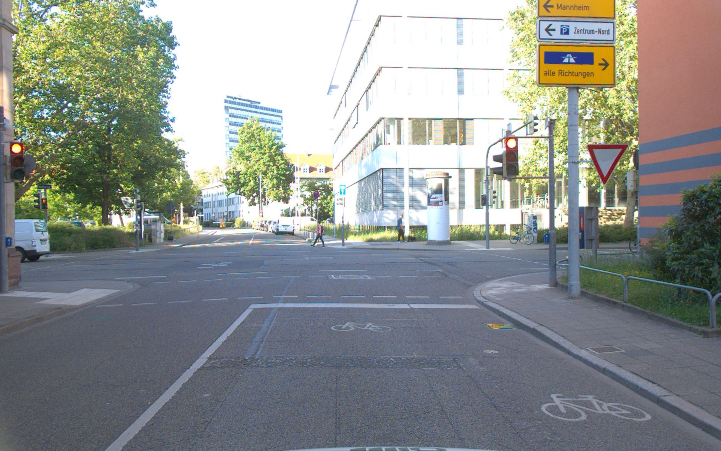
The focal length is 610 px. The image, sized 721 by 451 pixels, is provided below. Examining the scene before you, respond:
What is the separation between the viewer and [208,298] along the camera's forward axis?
1265cm

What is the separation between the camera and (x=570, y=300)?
11.1 metres

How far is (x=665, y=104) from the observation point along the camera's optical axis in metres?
16.2

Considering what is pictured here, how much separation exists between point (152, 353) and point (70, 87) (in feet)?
87.3

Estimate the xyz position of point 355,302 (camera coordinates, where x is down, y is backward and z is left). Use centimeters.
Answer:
(148, -1170, 21)

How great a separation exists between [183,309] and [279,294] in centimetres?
228

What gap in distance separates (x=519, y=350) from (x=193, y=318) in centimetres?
544

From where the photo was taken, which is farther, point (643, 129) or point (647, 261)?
point (643, 129)

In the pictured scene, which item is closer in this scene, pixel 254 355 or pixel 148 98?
pixel 254 355

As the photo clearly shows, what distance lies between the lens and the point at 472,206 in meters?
48.0

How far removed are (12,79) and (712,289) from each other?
594 inches

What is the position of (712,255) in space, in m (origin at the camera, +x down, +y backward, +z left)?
(0.47, -8.88, -5.08)

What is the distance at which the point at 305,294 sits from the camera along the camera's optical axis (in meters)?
12.9

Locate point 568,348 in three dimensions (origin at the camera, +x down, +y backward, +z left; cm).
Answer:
(155, -775, -258)

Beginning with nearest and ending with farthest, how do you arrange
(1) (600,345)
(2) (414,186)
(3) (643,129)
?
(1) (600,345), (3) (643,129), (2) (414,186)

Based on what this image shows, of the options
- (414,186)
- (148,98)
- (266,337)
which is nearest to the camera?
(266,337)

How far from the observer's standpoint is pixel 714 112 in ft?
47.1

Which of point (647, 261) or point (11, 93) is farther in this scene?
point (11, 93)

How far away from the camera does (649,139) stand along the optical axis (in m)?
16.9

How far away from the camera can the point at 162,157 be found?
44350 mm

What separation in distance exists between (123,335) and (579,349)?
6.36m

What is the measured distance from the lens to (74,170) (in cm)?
4357

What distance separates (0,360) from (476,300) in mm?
8291
